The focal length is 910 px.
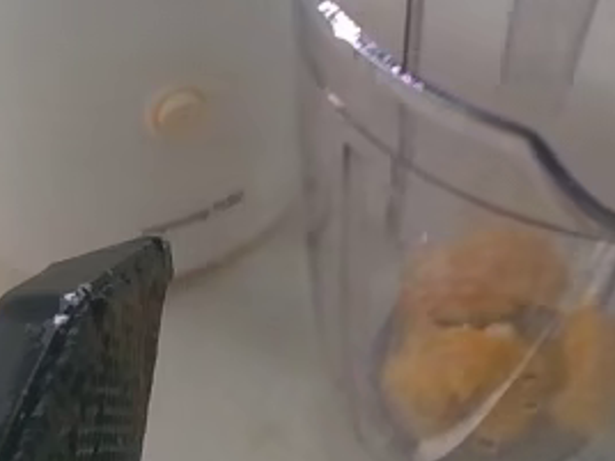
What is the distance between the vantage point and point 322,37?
0.152 meters

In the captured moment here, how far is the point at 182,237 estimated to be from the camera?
1.016ft

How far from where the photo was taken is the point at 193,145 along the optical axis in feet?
0.937

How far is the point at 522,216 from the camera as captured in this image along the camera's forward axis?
0.142m

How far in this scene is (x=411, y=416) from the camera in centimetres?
24.5

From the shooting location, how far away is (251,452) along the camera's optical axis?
292 millimetres

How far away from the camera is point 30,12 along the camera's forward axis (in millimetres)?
248

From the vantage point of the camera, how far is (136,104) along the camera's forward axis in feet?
0.882

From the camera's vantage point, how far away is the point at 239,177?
305 millimetres

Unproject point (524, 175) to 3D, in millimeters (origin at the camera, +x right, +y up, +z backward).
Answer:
(32, 8, -133)
